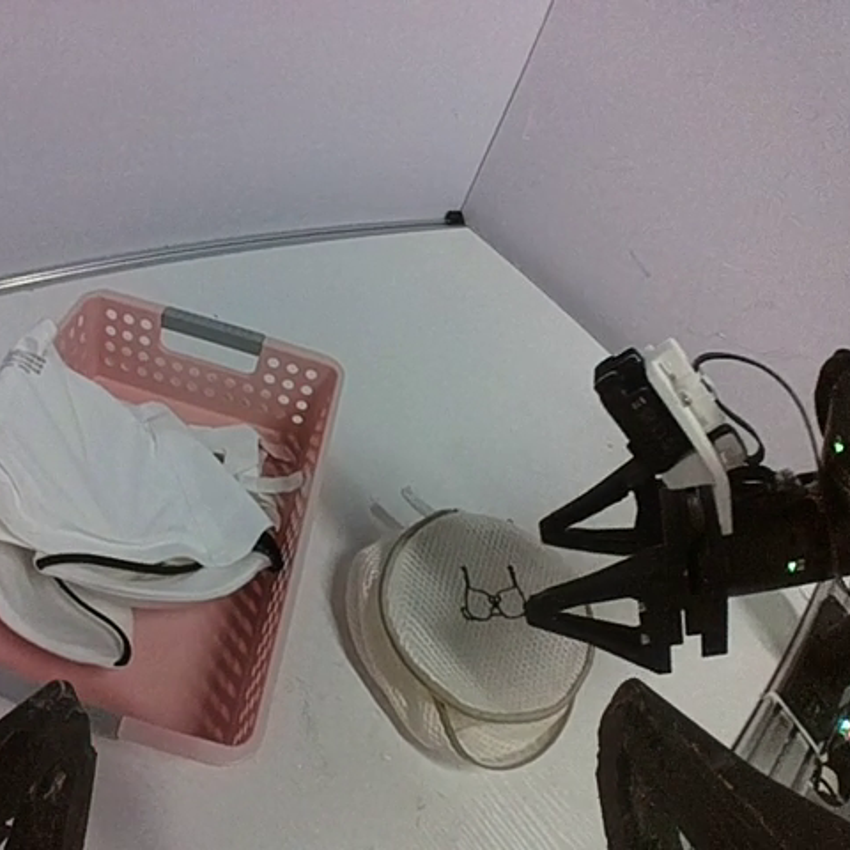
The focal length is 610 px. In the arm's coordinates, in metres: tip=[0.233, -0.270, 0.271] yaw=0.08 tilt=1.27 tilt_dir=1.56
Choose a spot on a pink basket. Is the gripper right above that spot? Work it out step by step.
Pink basket: at (192, 695)
Going straight down, the gripper lands at: (208, 846)
Offset right in the image ≈ -0.019 m
Offset up in the image ≈ 0.091 m
Image right, in the arm's axes = (cos(yaw), sin(yaw)) = (cos(0.08), sin(0.08)) = (0.997, 0.080)
Image up, in the arm's axes = (-sin(yaw), cos(yaw)) = (-0.080, 0.997)
Move = offset right × image right + offset up × image up = -0.019 × (0.997, 0.080) + 0.091 × (-0.080, 0.997) = (-0.026, 0.089) m
Target = tip + move = (0.233, -0.270) + (-0.026, 0.089) = (0.207, -0.181) m
Length of the move = √((-0.026)² + 0.089²) = 0.093 m
Lined up (within 0.02 m)? 0.093 ≥ 0.02, so no
